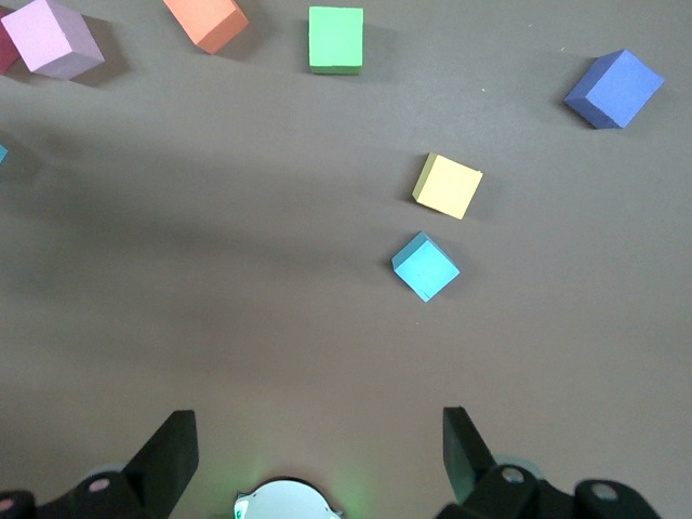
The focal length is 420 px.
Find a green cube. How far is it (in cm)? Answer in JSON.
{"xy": [335, 26], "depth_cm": 45.9}
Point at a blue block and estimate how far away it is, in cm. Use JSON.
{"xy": [619, 83], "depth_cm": 45.9}
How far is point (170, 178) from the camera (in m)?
0.574
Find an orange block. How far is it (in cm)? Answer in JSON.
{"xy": [212, 22], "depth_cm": 46.5}
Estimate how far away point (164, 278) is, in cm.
61.5
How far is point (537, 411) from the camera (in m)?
0.646
